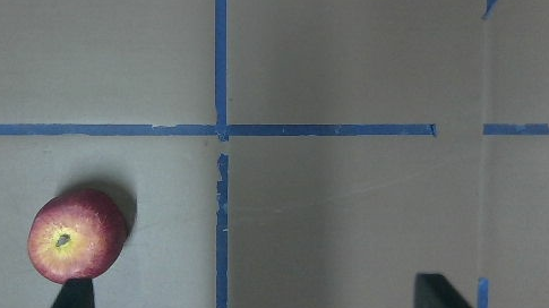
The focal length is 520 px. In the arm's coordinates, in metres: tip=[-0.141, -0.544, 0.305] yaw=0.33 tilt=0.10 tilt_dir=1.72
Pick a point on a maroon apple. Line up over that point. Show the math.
Maroon apple: pixel (77, 237)
Spot straight below the gripper: (221, 157)
Gap right in the image ≈ -0.117 m
Gap up in the image ≈ -0.055 m
Image right, in the arm's axes = (cos(yaw), sin(yaw)) = (cos(0.33), sin(0.33)) = (0.946, 0.324)
Image up, in the arm's axes = (-sin(yaw), cos(yaw)) = (-0.324, 0.946)
Move = gap right × image right + gap up × image up = -0.117 × (0.946, 0.324) + (-0.055) × (-0.324, 0.946) = (-0.093, -0.090) m
Goal = tip + move = (-0.141, -0.544) + (-0.093, -0.090) = (-0.234, -0.634) m
Length of the move = √((-0.093)² + (-0.090)²) = 0.129 m
Lined up before the move (within 0.02 m)? 0.129 ≥ 0.02, so no
